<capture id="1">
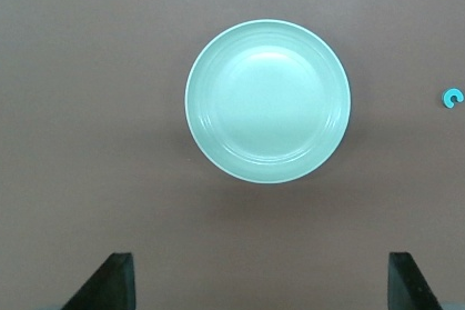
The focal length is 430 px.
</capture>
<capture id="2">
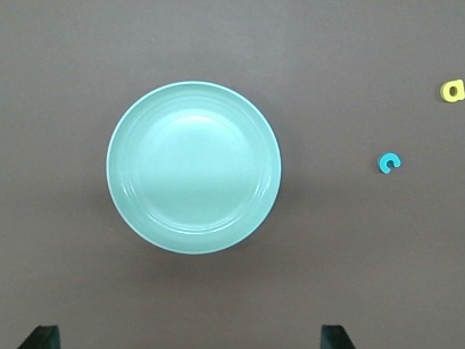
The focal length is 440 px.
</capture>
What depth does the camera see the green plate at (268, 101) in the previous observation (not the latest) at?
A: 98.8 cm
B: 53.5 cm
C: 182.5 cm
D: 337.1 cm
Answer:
B: 53.5 cm
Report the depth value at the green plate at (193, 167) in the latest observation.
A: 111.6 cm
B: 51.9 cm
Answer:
B: 51.9 cm
